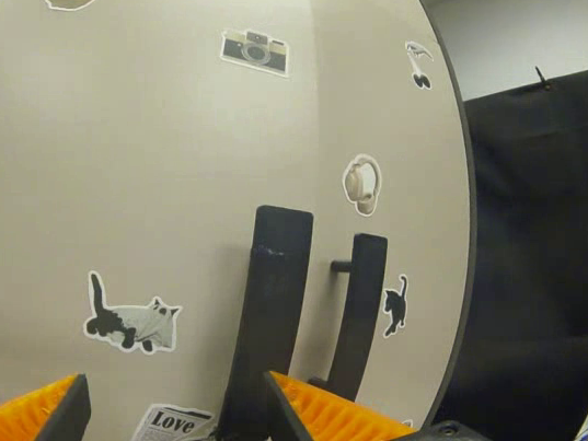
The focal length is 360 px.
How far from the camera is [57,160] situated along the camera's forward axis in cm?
15.8

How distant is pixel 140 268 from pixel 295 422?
4.90 inches

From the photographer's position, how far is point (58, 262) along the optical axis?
15.2 centimetres

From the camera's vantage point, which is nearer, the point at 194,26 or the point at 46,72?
the point at 46,72

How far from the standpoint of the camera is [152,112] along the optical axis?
0.193 metres

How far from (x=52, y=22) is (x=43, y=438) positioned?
0.272 metres

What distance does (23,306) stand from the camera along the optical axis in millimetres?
137

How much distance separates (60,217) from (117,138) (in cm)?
6.3

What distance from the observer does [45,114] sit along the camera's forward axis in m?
0.156

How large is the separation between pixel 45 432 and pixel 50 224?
126 mm

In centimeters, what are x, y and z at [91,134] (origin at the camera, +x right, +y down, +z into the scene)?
(-11.4, -5.8, 17.1)

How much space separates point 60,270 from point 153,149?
0.319ft

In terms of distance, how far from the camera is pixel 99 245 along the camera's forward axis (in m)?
0.166

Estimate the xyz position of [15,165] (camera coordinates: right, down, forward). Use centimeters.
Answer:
(-14.8, -3.5, 14.4)

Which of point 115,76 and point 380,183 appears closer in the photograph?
point 115,76

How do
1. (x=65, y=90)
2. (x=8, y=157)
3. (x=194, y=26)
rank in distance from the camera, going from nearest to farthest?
1. (x=8, y=157)
2. (x=65, y=90)
3. (x=194, y=26)

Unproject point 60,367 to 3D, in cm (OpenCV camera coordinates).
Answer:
(-11.7, 9.4, 14.3)

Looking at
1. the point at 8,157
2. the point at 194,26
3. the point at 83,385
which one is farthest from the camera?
the point at 194,26

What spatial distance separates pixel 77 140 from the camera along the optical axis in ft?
0.543

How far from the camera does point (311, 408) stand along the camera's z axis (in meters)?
0.117

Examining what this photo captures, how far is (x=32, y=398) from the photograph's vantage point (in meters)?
0.086

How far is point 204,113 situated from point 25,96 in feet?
0.379

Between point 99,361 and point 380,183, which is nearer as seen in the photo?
point 99,361
